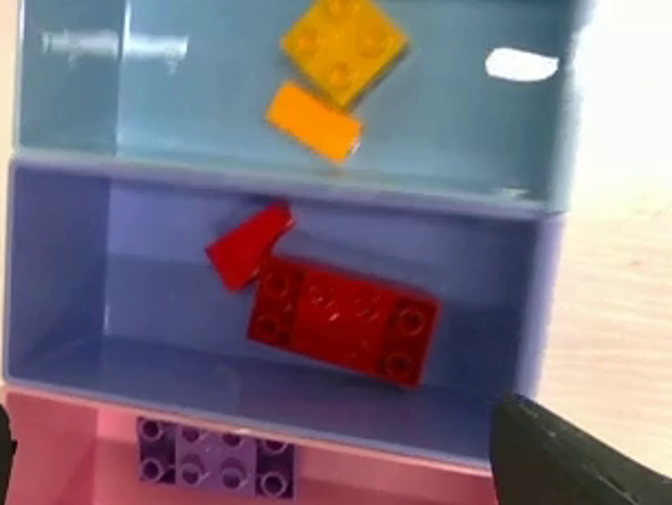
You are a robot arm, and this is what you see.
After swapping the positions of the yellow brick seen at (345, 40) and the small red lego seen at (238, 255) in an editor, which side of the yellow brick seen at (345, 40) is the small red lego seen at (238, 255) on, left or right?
right
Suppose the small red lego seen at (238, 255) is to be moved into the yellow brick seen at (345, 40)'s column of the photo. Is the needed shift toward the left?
no
